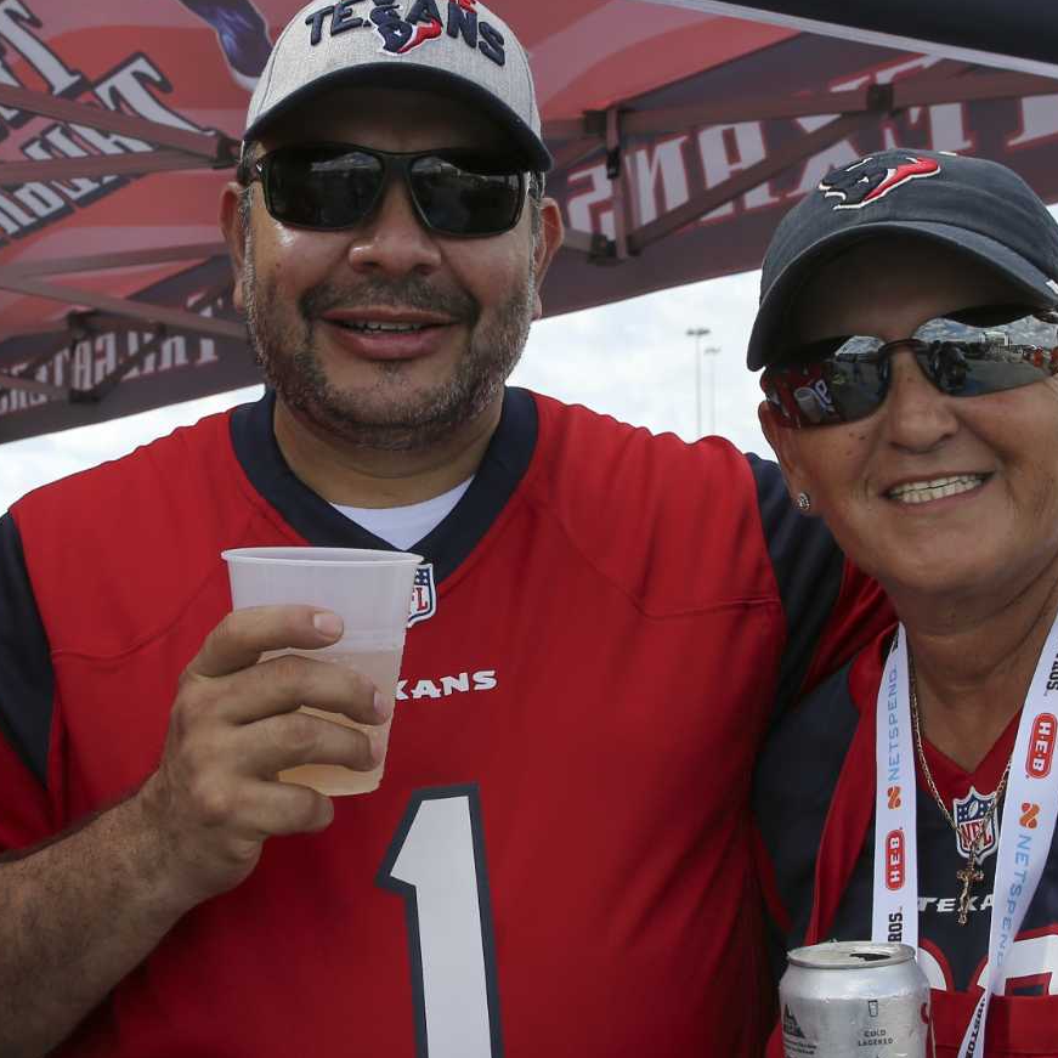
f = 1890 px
Input: i need the depth for the gray baseball cap seen at 921,215
Answer in mm. Just the number.
Output: 787
Input: is the spot at pixel 139,888 further away than 300 mm from cam
Output: yes
Input: Verify: the spot at pixel 277,730 has smaller depth from the camera than the spot at pixel 752,708.
Output: yes
